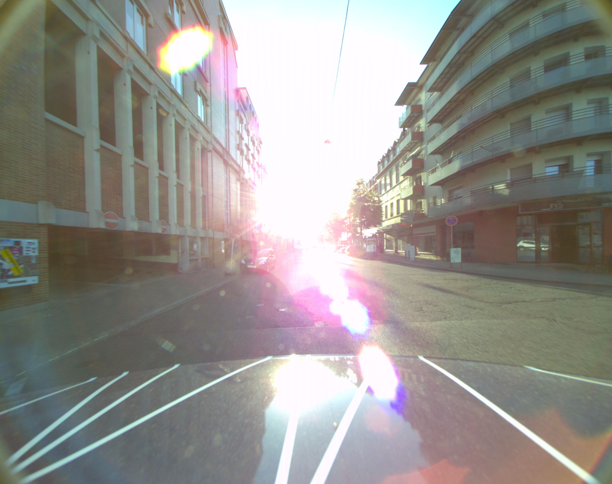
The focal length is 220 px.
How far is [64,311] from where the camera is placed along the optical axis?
5802 millimetres

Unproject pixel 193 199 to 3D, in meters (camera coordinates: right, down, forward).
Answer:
(-6.65, -2.52, 13.03)

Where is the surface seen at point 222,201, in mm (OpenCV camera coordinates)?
(-6430, -3082, 17061)

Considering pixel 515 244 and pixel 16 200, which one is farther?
pixel 515 244

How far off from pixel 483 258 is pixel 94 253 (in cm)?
2440

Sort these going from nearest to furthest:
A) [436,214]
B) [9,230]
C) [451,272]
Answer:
[9,230], [451,272], [436,214]

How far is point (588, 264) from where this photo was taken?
10.1m

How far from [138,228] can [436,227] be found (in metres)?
22.7

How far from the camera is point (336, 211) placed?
5603 cm

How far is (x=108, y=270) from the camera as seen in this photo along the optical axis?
1120 centimetres

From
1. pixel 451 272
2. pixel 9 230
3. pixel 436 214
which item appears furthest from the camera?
pixel 436 214

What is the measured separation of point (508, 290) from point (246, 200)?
2214 cm

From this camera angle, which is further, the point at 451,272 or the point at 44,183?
the point at 451,272

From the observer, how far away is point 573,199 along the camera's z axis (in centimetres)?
1130

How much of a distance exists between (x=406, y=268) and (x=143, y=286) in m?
15.0

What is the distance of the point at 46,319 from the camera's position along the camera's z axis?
528 cm

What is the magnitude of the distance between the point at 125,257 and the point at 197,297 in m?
7.65

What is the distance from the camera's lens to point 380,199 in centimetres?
3039

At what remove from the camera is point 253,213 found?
87.1 ft

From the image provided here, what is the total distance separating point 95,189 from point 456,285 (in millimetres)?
12988

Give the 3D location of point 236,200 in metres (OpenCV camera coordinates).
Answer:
(-6.41, -3.80, 20.40)

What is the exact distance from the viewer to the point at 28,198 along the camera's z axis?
527 cm

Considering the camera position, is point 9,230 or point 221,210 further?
point 221,210
